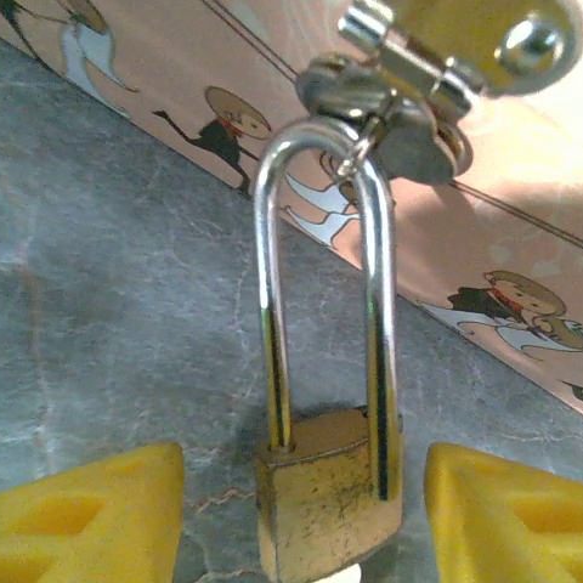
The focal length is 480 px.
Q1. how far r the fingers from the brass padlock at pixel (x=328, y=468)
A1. 0.012m

